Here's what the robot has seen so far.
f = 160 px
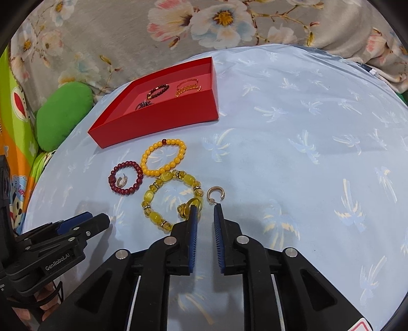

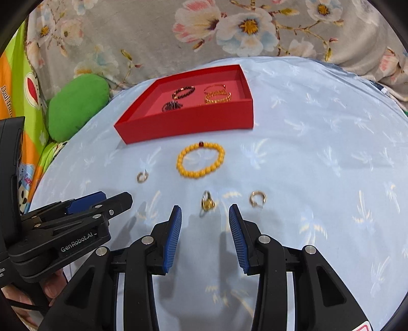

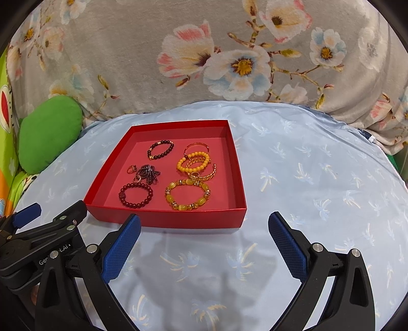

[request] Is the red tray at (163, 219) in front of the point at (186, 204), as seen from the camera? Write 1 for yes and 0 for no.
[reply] 1
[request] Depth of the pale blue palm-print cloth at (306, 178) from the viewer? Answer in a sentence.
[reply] The camera depth at the pale blue palm-print cloth at (306, 178) is 27.0 centimeters.
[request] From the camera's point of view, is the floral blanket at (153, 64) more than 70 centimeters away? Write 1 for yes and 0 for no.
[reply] 0
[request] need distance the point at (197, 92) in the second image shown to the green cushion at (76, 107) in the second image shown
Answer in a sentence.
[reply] The direct distance between the point at (197, 92) in the second image shown and the green cushion at (76, 107) in the second image shown works out to 50.6 centimeters.
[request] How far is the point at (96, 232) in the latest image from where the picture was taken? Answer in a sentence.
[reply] Seen from the camera, the point at (96, 232) in the latest image lies at a depth of 20.3 centimeters.
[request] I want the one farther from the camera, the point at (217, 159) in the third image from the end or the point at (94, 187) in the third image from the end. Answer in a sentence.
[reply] For the point at (217, 159) in the third image from the end versus the point at (94, 187) in the third image from the end, the deeper object is the point at (94, 187) in the third image from the end.
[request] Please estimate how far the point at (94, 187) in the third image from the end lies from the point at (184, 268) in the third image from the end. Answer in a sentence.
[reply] The vector from the point at (94, 187) in the third image from the end to the point at (184, 268) in the third image from the end has a length of 22.5 centimeters.
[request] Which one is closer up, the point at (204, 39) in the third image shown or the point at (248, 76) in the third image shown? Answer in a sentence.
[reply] Between the point at (204, 39) in the third image shown and the point at (248, 76) in the third image shown, the one more in the foreground is the point at (204, 39) in the third image shown.
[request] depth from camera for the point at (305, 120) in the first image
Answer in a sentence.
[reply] Relative to the camera, the point at (305, 120) in the first image sits at a depth of 18.2 centimeters.
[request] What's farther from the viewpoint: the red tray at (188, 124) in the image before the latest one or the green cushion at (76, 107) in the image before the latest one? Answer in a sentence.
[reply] Of the red tray at (188, 124) in the image before the latest one and the green cushion at (76, 107) in the image before the latest one, the camera is farther from the green cushion.
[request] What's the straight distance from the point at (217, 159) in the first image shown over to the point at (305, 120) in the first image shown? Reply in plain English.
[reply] Straight-line distance, the point at (217, 159) in the first image shown to the point at (305, 120) in the first image shown: 14.0 centimeters.
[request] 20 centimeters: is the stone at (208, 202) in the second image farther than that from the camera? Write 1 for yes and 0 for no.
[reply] 0
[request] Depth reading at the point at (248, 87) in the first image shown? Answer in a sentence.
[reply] The estimated depth of the point at (248, 87) in the first image shown from the camera is 26.5 centimeters.
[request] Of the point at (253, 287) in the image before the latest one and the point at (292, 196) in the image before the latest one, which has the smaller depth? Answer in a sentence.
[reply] For the point at (253, 287) in the image before the latest one versus the point at (292, 196) in the image before the latest one, closer to the camera is the point at (253, 287) in the image before the latest one.
